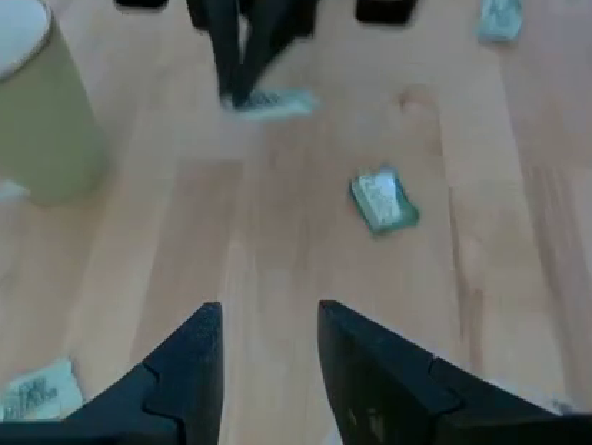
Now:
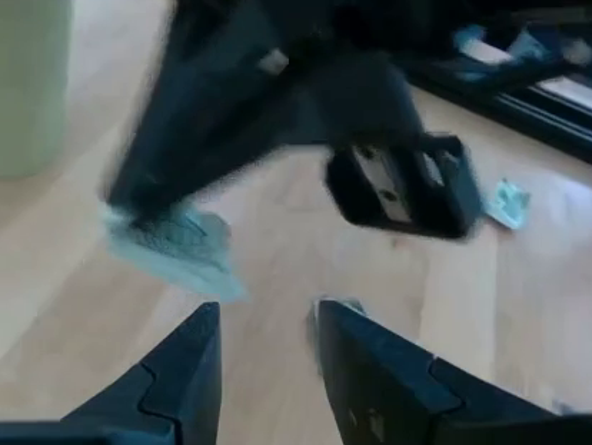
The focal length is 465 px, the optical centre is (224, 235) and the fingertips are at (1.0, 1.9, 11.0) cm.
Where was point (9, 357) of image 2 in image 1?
[144, 311]
